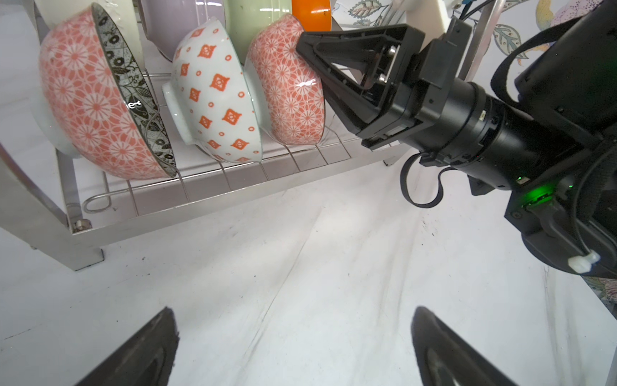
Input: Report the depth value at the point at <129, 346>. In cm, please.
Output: 7.2 centimeters
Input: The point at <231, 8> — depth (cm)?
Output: 24.1 centimeters
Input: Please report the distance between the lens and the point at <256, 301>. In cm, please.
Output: 22.7 centimeters
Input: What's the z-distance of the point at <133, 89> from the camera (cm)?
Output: 21.0 centimeters
